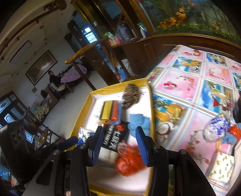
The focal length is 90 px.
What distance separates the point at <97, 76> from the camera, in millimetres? ~3041 mm
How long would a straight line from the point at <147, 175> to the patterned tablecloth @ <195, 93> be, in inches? ~10 in
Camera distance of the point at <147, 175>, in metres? ~0.14 m
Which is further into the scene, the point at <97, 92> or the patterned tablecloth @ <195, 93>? The point at <97, 92>
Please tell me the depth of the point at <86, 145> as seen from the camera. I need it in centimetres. ~8 cm
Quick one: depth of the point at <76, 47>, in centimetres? ~352 cm
